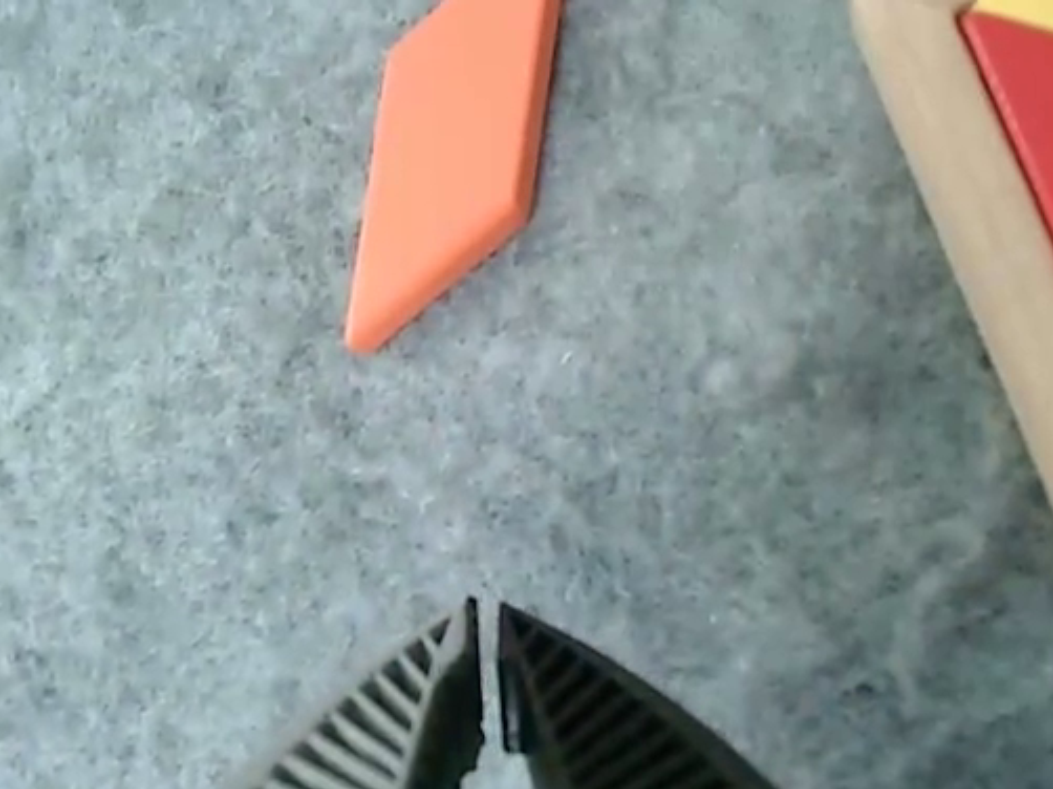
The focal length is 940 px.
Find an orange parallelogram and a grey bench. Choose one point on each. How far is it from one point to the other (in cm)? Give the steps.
Orange parallelogram: pixel (454, 158), depth ≈ 14.3 cm
Grey bench: pixel (743, 418), depth ≈ 13.7 cm
Gap across the image ≈ 5.8 cm
Depth gap = 14.3 − 13.7 = 0.6 cm
Distance = √(gap across the image² + depth gap²) = √(5.8² + 0.6²) = 5.8 cm
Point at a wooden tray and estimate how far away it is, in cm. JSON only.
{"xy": [1005, 338], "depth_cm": 12.1}
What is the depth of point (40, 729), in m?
0.170
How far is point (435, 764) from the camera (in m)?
0.106
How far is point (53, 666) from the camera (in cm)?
17.0
